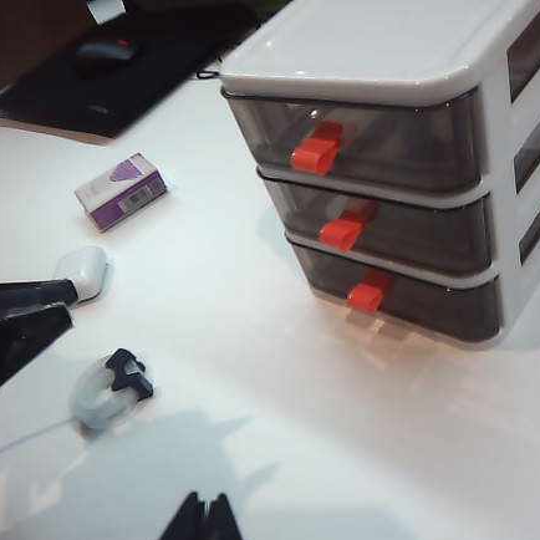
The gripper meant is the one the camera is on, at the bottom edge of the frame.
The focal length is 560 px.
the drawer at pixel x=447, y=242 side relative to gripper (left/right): right
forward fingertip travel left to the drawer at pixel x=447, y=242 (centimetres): 17.5
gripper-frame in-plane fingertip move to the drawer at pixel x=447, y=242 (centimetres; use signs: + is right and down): (9.0, 3.3)
